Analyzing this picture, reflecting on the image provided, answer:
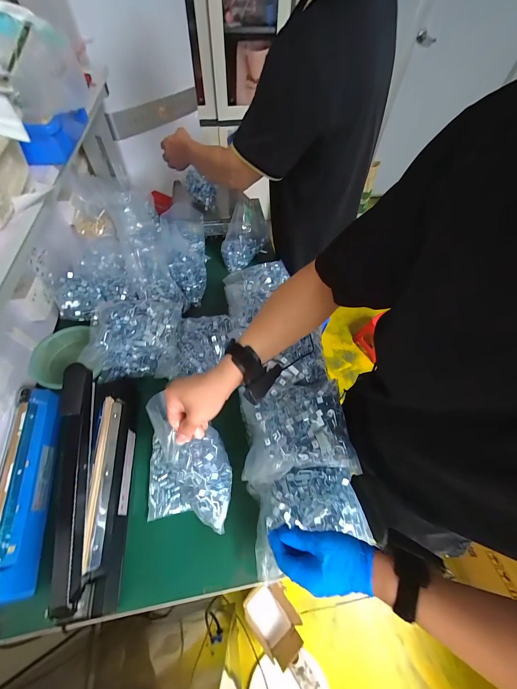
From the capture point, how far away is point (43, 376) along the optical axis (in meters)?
0.71

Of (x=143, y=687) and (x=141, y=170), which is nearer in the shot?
(x=143, y=687)

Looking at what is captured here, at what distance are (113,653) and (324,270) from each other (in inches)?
50.75

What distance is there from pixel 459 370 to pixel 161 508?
0.61 metres

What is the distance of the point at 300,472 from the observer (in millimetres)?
532

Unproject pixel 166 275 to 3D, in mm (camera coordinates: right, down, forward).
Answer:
(-290, -217, 825)

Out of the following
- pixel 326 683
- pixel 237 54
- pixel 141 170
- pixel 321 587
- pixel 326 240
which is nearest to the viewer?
pixel 321 587

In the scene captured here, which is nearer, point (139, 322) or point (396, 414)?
point (396, 414)

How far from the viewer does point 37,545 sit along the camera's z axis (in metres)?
0.51

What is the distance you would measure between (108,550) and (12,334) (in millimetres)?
565

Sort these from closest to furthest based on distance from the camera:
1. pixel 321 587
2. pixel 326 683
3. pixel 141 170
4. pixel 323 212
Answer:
pixel 321 587 → pixel 323 212 → pixel 326 683 → pixel 141 170

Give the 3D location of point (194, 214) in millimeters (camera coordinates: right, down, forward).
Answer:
(-227, -458, 925)

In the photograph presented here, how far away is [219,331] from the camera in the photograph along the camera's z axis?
26.63 inches

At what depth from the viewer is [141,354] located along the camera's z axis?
2.171 ft

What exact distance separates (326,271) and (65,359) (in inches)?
29.43

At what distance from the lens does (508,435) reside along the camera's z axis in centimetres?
21.6

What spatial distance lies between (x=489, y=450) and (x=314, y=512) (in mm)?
346

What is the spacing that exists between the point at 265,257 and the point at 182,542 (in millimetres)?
997

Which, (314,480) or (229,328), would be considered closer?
(314,480)

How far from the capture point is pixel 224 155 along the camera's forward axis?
2.101ft

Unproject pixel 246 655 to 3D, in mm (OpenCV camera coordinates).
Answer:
(-43, 1135, 956)

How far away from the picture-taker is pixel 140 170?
1205 millimetres

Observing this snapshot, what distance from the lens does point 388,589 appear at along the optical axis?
30.7cm
